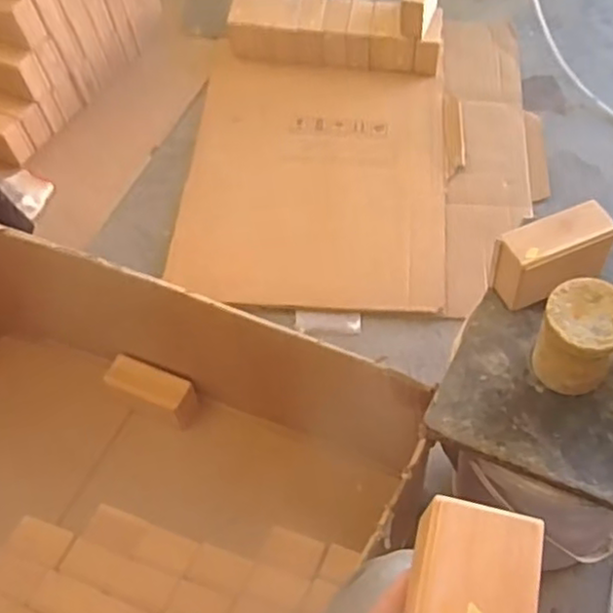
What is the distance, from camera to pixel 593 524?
2.456ft

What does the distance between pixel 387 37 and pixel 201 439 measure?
35.34 inches

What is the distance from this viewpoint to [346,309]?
1200 millimetres

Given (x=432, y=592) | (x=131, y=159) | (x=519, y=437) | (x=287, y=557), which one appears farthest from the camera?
(x=131, y=159)

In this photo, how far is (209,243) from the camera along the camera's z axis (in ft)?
4.308

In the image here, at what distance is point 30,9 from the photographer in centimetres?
138.6

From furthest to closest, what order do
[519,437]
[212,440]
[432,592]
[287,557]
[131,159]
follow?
[131,159], [212,440], [287,557], [519,437], [432,592]

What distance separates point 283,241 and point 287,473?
17.78 inches

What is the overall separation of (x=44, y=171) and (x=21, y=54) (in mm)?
197

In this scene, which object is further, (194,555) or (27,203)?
(27,203)

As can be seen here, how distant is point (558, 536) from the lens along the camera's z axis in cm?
76.1

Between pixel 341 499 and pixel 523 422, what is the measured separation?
44.5 centimetres

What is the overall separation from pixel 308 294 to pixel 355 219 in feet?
0.588

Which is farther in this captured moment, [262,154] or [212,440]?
[262,154]

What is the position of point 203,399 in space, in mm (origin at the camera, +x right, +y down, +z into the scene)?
(-160, 154, 1118)

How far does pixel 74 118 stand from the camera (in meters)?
1.541

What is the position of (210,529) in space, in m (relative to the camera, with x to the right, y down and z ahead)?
(-0.152, 0.357, 1.073)

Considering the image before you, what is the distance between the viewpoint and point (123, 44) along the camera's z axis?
157.8 cm

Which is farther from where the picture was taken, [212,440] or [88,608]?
[212,440]

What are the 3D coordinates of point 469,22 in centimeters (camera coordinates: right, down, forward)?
(36.4, -60.6, 156.4)

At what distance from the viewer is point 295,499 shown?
3.442ft

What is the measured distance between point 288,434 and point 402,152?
0.618 meters

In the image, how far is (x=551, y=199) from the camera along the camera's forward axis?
1.265m
